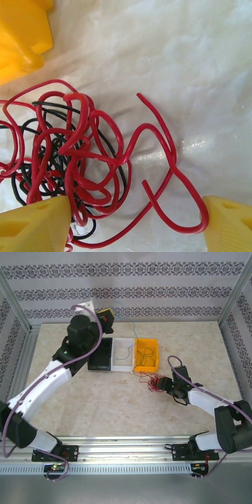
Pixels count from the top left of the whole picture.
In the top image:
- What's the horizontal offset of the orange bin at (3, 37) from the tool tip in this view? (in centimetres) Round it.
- Left 7 cm.
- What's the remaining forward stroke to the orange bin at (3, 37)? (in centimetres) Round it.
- Approximately 5 cm.
